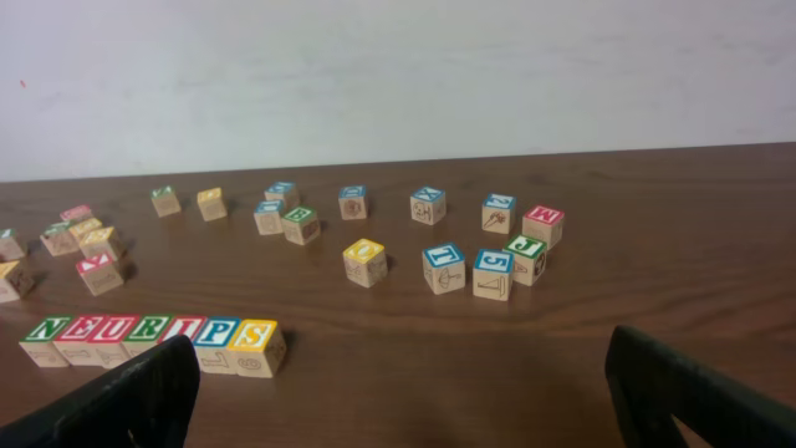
**What side-to-side motion aligns the claw with the cube at pixel (258, 349)? Report lengths in centimetres.**
left: 9.8 cm

**how far ahead along the gripper direction is the cube at pixel (258, 349)
Report lengths in centimetres.**
15.1 cm

